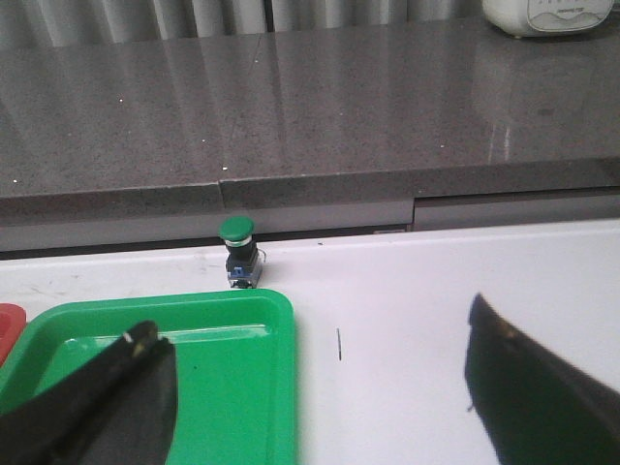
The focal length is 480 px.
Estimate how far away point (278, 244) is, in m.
0.58
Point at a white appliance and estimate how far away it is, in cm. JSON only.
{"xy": [521, 18], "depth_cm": 82.8}
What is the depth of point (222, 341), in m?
0.46
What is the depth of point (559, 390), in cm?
7.9
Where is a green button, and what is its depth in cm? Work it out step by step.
Location: (237, 228)
Endpoints: (219, 229), (253, 229)
Span in pixels = 253 - 219 = 34 px
Actual span ≈ 3.5 cm
Depth = focal length · actual span / span in pixels = 480 · 3.5 / 34 = 49.4 cm
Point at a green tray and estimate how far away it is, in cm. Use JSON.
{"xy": [233, 336], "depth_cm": 46.8}
